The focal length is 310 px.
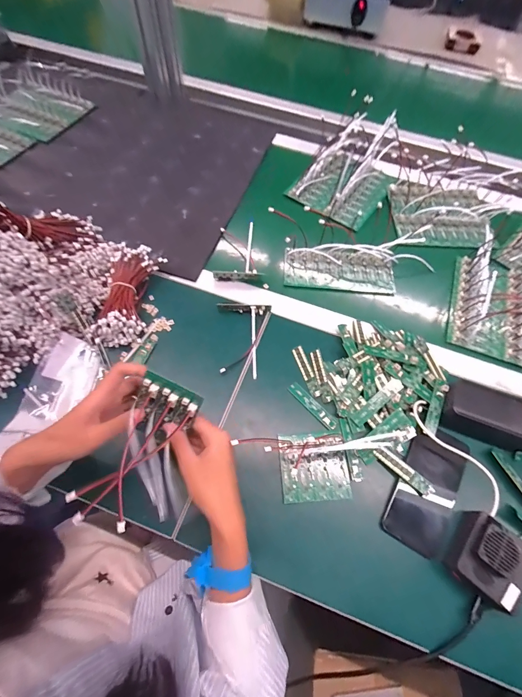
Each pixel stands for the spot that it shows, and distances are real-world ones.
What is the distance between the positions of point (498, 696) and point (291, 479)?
887 mm

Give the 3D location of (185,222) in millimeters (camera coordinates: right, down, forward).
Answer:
(-145, -242, 608)

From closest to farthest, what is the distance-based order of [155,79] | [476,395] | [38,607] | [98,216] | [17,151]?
[38,607] < [476,395] < [98,216] < [17,151] < [155,79]

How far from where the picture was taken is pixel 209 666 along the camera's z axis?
11.39 inches

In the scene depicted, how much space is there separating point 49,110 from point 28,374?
25.07 inches

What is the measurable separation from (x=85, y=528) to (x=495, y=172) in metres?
0.964

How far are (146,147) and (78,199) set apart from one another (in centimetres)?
20.8

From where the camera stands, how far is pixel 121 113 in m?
0.847

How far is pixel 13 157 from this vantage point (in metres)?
0.645

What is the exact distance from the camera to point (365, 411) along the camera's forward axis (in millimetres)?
429

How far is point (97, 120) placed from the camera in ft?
2.409

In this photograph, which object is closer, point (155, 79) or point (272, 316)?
point (272, 316)

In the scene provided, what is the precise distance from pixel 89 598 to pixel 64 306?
0.389m

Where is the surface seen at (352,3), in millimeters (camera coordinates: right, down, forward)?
(256, -961, 898)

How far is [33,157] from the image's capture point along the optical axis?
648mm

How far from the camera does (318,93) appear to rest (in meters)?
1.038

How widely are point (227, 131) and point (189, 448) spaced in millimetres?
719

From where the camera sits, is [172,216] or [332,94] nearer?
[172,216]

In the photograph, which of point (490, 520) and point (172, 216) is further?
point (172, 216)

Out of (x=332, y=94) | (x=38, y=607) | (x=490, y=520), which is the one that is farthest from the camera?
(x=332, y=94)

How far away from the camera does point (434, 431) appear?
1.388ft

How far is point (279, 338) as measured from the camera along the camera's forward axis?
500 millimetres

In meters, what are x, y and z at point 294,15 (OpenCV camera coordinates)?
(0.105, -1.032, 0.998)
